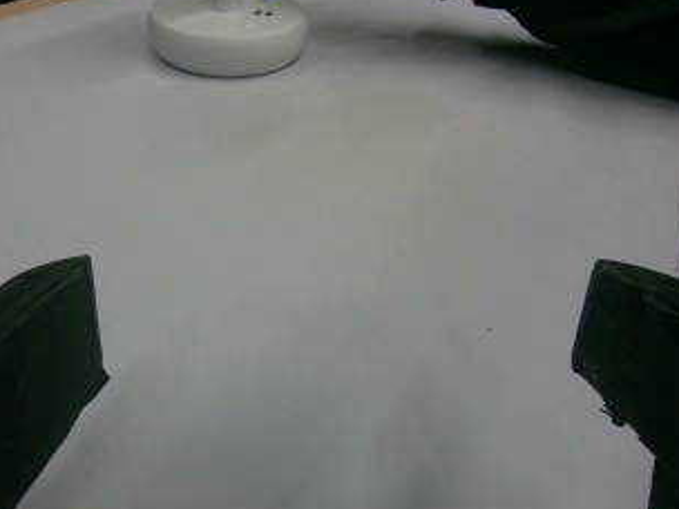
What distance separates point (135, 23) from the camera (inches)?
15.5 in
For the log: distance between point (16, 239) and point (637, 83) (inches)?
16.7 in
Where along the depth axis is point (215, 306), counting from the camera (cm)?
18.7 cm
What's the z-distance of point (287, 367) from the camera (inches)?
6.8 in
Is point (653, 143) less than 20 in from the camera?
yes
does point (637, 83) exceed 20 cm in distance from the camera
yes
